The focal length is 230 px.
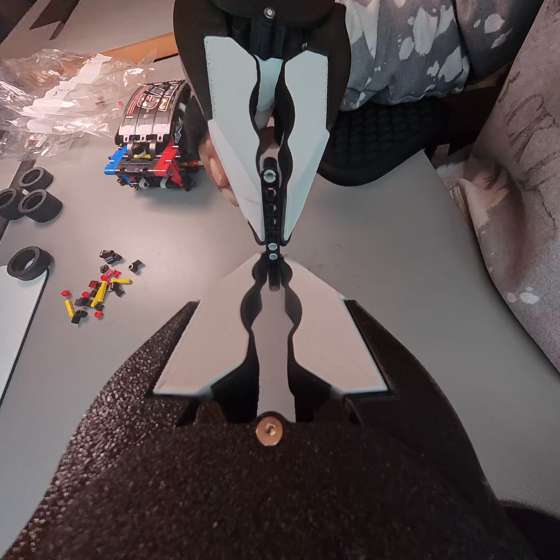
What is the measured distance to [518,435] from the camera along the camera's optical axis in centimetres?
16.2

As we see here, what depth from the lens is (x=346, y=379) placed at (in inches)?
2.63

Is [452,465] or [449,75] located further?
[449,75]

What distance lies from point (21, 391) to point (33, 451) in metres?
0.062

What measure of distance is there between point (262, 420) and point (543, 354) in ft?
0.785

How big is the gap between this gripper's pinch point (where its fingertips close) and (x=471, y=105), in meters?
0.418

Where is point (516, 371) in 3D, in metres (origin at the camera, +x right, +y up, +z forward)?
(0.178, -0.069, 0.176)

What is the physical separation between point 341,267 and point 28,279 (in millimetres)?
371

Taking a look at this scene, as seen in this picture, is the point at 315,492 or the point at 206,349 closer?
the point at 315,492

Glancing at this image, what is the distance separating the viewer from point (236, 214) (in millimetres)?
286

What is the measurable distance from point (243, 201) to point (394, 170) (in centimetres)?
23.2

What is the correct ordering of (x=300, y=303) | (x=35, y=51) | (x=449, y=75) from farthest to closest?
(x=35, y=51), (x=449, y=75), (x=300, y=303)

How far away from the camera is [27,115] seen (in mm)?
374

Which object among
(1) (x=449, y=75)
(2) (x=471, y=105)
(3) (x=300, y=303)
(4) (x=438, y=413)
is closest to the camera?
(4) (x=438, y=413)

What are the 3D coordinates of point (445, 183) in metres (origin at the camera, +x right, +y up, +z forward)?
(0.193, 0.112, 0.275)

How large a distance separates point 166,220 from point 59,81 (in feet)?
1.349

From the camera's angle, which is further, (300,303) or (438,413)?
(300,303)

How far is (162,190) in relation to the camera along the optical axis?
12.76 inches

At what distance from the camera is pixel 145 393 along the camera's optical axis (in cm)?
6.3

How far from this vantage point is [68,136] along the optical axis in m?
0.390

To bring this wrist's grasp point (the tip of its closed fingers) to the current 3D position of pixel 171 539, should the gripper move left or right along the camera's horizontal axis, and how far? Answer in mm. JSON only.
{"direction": "left", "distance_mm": 18}

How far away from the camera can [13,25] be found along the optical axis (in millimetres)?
2119

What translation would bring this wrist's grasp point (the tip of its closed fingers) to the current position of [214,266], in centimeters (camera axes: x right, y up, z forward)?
(-7.2, 0.1, 10.7)

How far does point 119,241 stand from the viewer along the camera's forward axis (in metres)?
0.298

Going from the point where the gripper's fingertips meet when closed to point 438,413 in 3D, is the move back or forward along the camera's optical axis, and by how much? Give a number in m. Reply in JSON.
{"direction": "back", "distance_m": 0.094}

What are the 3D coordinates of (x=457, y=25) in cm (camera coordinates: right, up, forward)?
(17.4, 25.0, 23.1)

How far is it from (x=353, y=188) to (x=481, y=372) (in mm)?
212
